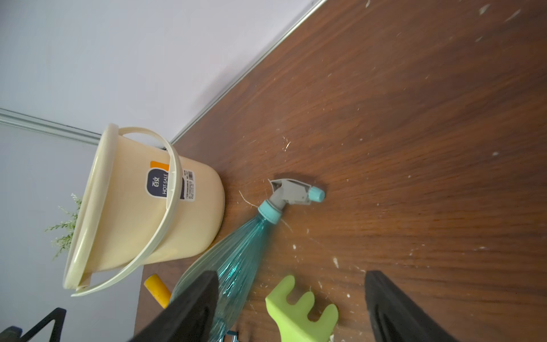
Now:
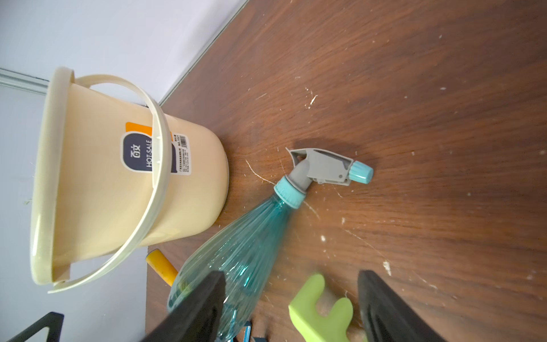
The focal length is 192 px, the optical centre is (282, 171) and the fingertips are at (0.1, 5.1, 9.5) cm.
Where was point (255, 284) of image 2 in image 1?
[241, 293]
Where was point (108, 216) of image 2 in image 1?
[130, 230]
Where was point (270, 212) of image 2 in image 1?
[254, 227]
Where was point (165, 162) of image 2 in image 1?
[177, 190]
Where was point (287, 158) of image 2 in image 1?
[269, 187]
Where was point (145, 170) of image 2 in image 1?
[161, 196]
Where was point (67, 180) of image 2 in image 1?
[109, 202]
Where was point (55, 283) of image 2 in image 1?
[78, 288]
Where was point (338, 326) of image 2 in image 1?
[302, 311]
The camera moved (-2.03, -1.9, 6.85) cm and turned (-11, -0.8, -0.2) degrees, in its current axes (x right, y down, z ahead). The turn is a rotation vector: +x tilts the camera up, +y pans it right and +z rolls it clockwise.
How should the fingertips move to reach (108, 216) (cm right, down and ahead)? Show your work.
Same point in image 1: (130, 230)
Lens distortion: small
Corrected for the turn = (130, 230) rotated by (11, 0.8, 0.2) degrees = (140, 191)
Parallax in x = 140 - 108 = 32 px
Pixels from centre = 140 - 282 = -142 px
Depth = (focal length · move right - pixels from centre · move ahead) / parallax = (192 · (-2.03) - (-142) · 6.85) / 32 = (-389.76 - (-972.7)) / 32 = 582.94 / 32 = 18.2 cm
Right of the camera ≈ -16.7 cm
Down from the camera ≈ 3.9 cm
From the fingertips = (right, down, depth) - fingertips = (-16.7, 3.9, 18.2) - (0.1, 5.1, 9.5) = (-16.8, -1.2, 8.7) cm
If I closed now, would that point be between the fingertips? no
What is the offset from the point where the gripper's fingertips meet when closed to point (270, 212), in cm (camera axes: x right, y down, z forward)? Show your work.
Same point in image 1: (254, 227)
Lens distortion: small, but non-square pixels can throw off triangulation
Estimated depth ≈ 19.4 cm
Right of the camera ≈ -1.2 cm
Down from the camera ≈ 3.9 cm
From the fingertips = (right, down, depth) - fingertips = (-1.2, 3.9, 19.4) - (0.1, 5.1, 9.5) = (-1.3, -1.2, 9.9) cm
If I closed now, would that point be between the fingertips? no
